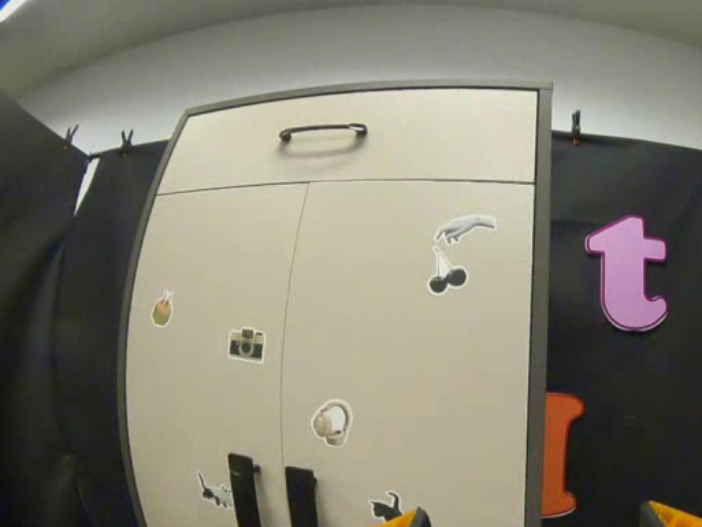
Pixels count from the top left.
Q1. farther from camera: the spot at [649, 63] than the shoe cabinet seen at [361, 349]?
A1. yes

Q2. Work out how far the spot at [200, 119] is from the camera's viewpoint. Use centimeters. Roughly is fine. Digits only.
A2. 62

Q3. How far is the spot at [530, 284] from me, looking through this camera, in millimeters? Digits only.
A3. 401

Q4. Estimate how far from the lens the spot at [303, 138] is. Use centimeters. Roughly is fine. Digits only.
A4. 54

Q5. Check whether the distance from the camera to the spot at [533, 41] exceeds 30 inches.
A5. yes

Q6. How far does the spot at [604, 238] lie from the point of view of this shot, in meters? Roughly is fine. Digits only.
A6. 0.74

